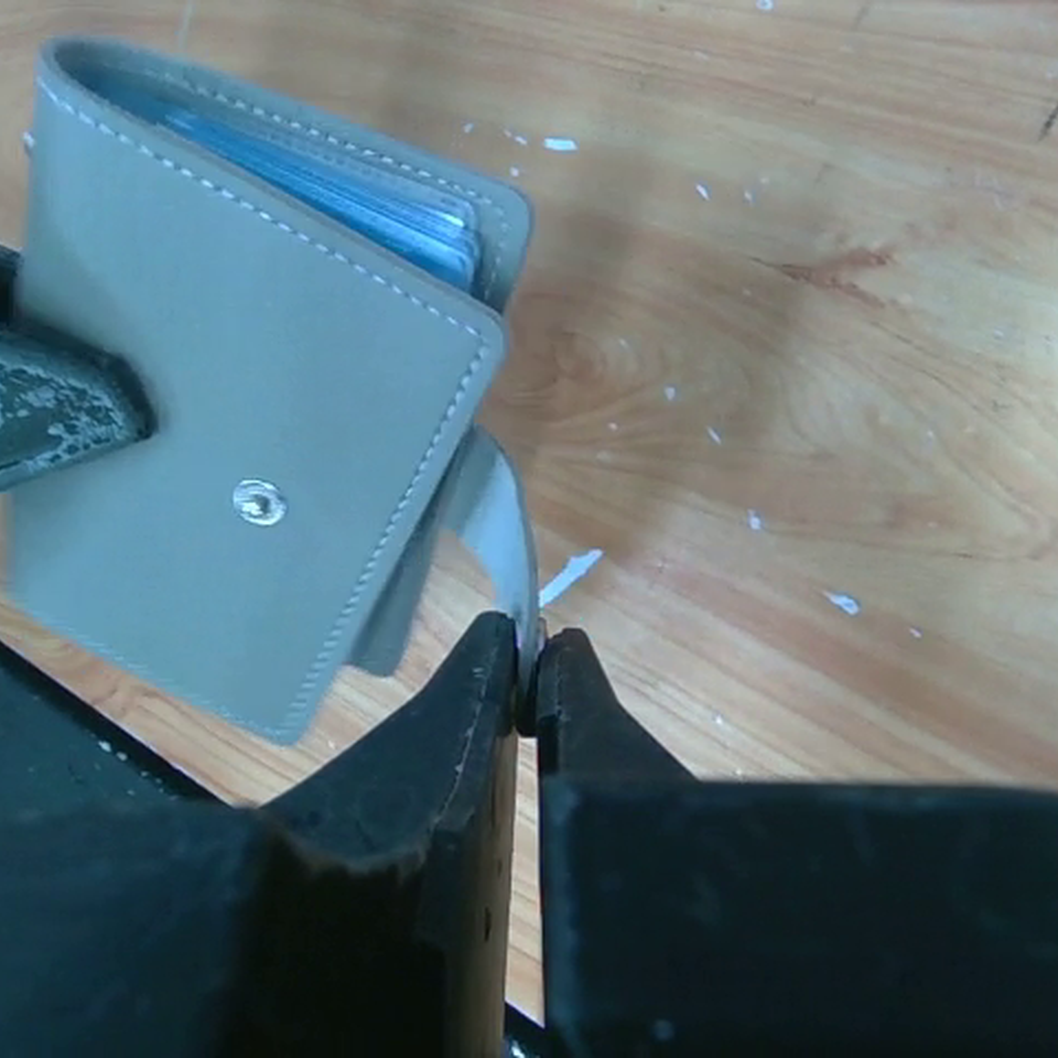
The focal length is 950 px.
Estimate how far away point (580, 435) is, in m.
0.228
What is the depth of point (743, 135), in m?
0.206
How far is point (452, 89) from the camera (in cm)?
23.6
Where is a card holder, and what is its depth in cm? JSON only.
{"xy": [278, 254], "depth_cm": 13.6}
